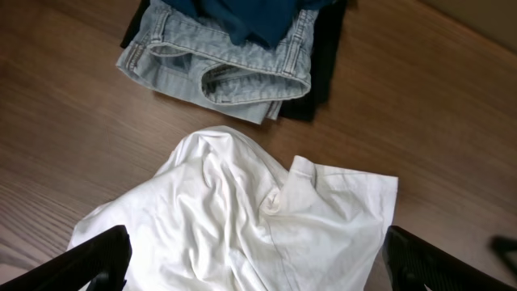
[request] How far left or right of the fingertips is the grey garment @ x=182, y=59?
[reply] 9.4 cm left
[request] How far left or right of the fingertips is the dark-blue garment @ x=255, y=20?
[reply] 0.3 cm left
[request] How far left or right of the fingertips is the fabric @ x=239, y=225?
[reply] 2.4 cm left
[request] How far left or right of the fingertips is the dark cloth @ x=299, y=108?
[reply] 5.5 cm right
